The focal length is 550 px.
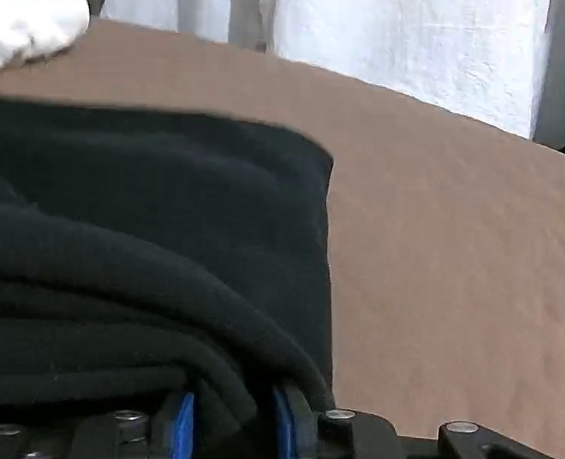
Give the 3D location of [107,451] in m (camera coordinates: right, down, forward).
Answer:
(-0.027, 0.034, 0.079)

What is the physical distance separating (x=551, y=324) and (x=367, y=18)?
697 mm

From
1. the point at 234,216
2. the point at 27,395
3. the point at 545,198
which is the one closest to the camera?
the point at 27,395

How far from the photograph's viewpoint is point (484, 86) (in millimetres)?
956

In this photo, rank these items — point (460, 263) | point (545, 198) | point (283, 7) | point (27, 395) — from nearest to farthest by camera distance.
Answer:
point (27, 395) → point (460, 263) → point (545, 198) → point (283, 7)

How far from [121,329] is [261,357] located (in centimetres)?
3.2

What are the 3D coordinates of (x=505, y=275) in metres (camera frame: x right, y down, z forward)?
(0.146, 0.028, 0.348)

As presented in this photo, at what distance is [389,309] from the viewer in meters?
0.29

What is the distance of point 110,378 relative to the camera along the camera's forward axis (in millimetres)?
116

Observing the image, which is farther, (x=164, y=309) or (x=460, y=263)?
(x=460, y=263)

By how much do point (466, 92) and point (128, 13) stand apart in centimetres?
62.3

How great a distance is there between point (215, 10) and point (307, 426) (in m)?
0.92

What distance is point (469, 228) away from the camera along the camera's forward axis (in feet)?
1.31

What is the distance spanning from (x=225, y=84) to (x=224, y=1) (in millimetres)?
394

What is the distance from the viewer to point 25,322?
0.12m

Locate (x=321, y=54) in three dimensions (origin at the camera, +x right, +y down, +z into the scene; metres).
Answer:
(0.065, -0.278, 0.871)

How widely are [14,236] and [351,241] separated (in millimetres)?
249

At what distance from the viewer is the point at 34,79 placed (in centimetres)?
51.8

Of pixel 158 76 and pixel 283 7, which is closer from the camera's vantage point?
pixel 158 76

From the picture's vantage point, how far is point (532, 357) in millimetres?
277

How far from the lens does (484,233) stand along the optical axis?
0.40 metres

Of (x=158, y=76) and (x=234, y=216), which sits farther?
(x=158, y=76)

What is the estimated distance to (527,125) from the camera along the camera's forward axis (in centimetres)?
98.7
